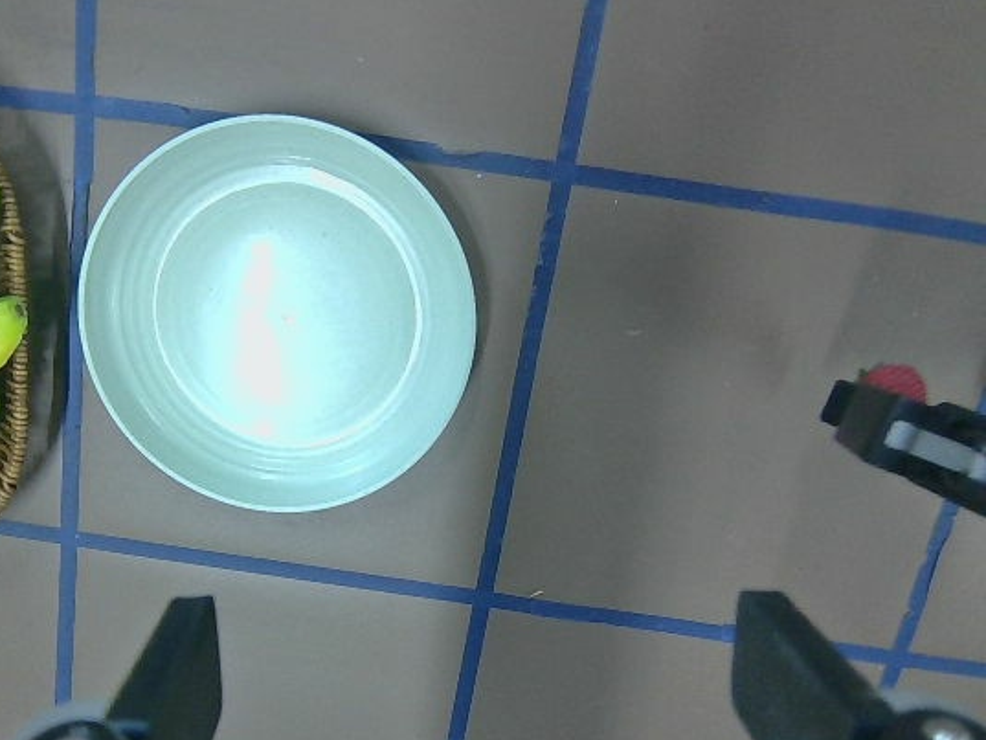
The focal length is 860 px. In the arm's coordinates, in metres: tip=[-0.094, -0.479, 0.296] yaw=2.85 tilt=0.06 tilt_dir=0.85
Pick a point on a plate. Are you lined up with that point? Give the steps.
Plate: pixel (278, 300)
Spot straight below the gripper: (461, 337)
Error right in the picture ≈ -0.094 m
Error up in the picture ≈ 0.018 m
Picture right, in the arm's axes = (cos(yaw), sin(yaw)) = (cos(2.85), sin(2.85)) = (-0.958, 0.287)
Picture up, in the arm's axes = (-sin(yaw), cos(yaw)) = (-0.287, -0.958)
Move = error right × picture right + error up × picture up = -0.094 × (-0.958, 0.287) + 0.018 × (-0.287, -0.958) = (0.085, -0.044) m
New position = tip + move = (-0.094, -0.479) + (0.085, -0.044) = (-0.009, -0.523) m
Length of the move = √(0.085² + (-0.044)²) = 0.096 m
Lined up (within 0.02 m)? 0.096 ≥ 0.02, so no
